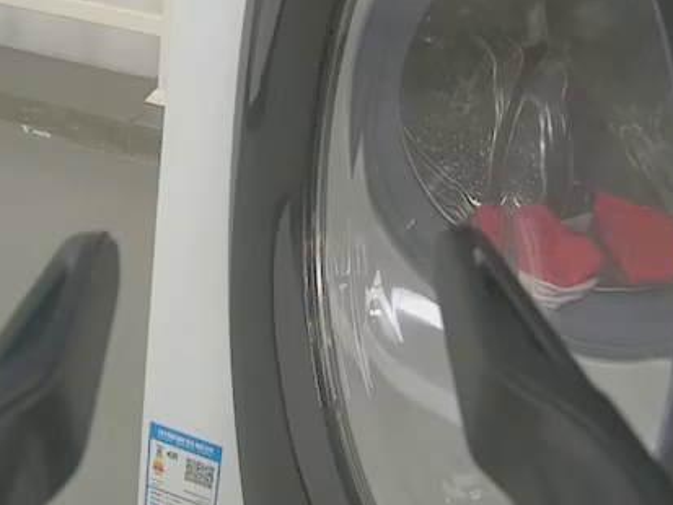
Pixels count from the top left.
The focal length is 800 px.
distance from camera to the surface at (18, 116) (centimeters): 135
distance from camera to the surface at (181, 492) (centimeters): 69
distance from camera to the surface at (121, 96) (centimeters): 137
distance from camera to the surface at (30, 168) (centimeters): 125
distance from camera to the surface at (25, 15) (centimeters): 138
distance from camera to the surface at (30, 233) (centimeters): 109
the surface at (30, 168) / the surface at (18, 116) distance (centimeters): 16
